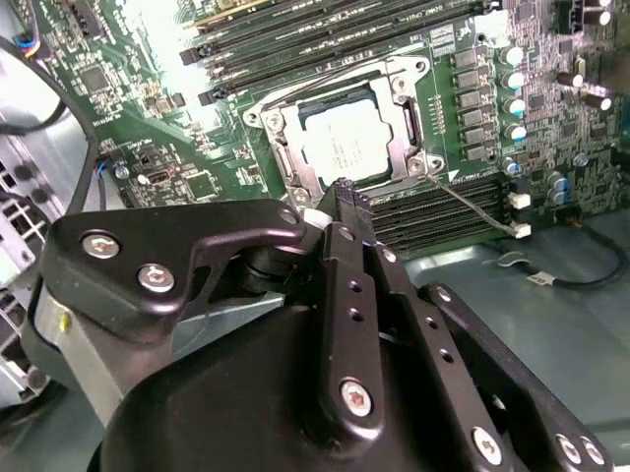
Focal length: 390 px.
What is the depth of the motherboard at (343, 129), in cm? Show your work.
True size: about 29.6 cm
Edges: (96, 129), (619, 129)
Apparent size = 619 - 96 = 523 px
Depth = focal length * true size / apparent size = 390 * 29.6 / 523 = 22.1 cm
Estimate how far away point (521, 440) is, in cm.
8.3
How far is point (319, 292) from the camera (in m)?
0.092
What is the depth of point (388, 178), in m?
0.228
